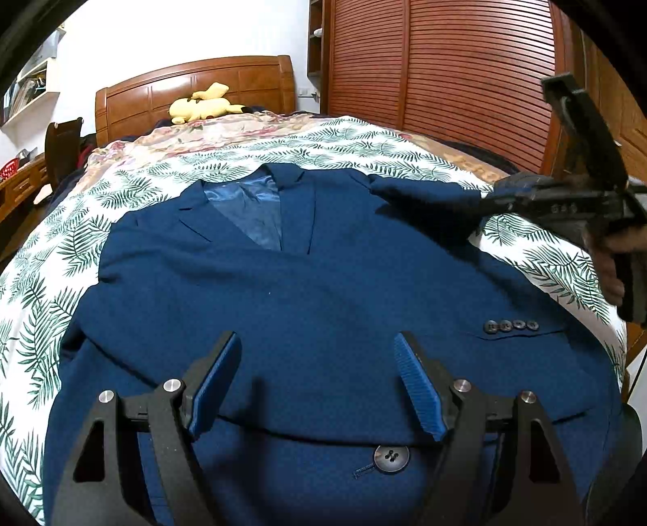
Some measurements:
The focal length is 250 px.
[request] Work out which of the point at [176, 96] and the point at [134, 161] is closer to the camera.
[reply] The point at [134, 161] is closer.
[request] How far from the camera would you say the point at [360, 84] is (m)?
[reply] It's about 1.106m away.
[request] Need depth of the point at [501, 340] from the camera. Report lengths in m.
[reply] Close to 0.153m.
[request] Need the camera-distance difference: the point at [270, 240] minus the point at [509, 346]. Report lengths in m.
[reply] The gap is 0.130m.
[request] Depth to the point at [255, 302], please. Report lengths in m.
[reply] Approximately 0.193m.
